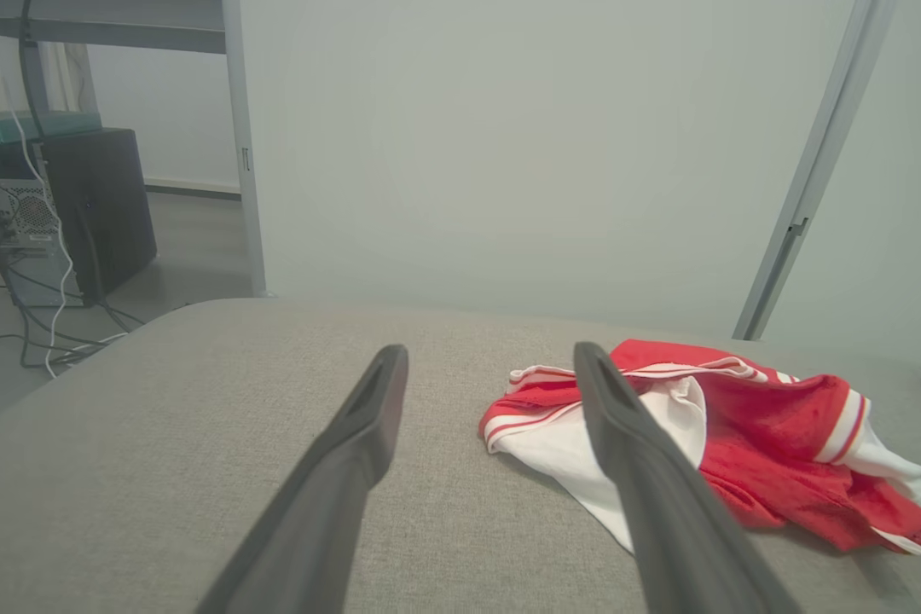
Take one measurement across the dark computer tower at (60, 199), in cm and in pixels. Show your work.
Physical size ≈ 44.6 cm
Edges: (48, 137), (81, 305)
Apparent size = √((81 − 48)² + (305 − 137)²) = 171 px
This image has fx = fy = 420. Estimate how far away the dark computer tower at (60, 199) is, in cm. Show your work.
Distance from the camera = focal length × physical size ÷ apparent size = 420 × 44.6 ÷ 171 = 109.5 cm
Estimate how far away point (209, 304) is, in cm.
51.1
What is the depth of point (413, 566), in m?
0.217
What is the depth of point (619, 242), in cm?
78.1
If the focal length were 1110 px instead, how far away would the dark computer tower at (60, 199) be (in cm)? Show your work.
Distance from the camera = focal length × physical size ÷ apparent size = 1110 × 44.6 ÷ 171 = 289.5 cm
